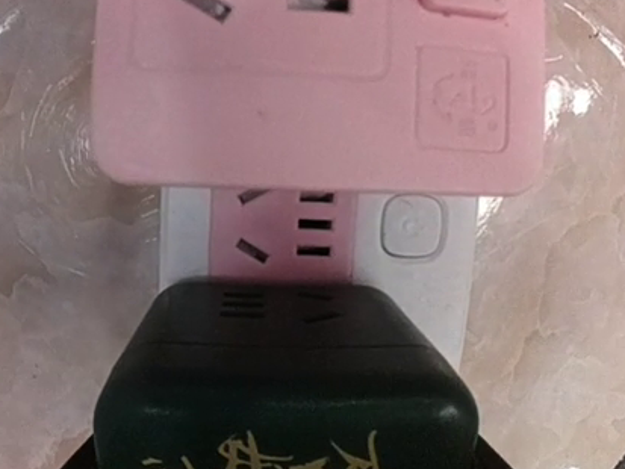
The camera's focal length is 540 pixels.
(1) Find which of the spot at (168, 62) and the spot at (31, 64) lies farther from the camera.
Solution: the spot at (31, 64)
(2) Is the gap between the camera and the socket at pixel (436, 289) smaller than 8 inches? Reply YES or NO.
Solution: YES
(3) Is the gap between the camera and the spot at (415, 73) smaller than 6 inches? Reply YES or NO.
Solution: YES
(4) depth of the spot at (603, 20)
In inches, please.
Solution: approx. 6.2 inches
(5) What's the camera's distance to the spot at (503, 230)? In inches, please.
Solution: approx. 6.5 inches
